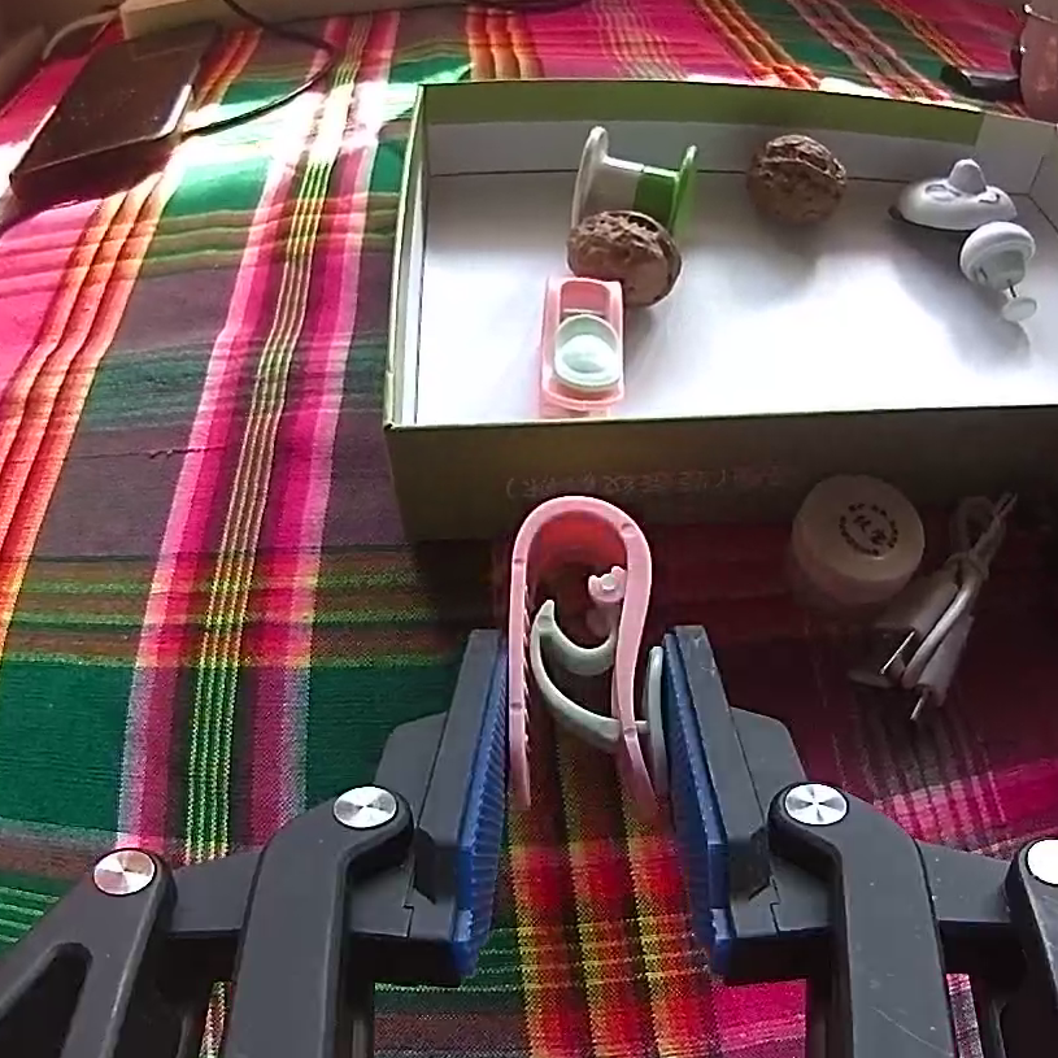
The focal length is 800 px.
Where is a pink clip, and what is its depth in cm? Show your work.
Location: (593, 536)
Edge pixels: (509, 657), (640, 655)
Size in pixels = √((640 − 509)² + (657 − 655)²) = 131 px
Real size ≈ 1.9 cm
Distance = focal length × real size ÷ size in pixels = 800 × 1.9 ÷ 131 = 11.6 cm
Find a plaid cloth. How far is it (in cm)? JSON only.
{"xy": [66, 571], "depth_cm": 15.4}
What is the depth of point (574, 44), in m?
0.344
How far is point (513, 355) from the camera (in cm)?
20.0
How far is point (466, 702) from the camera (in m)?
0.099
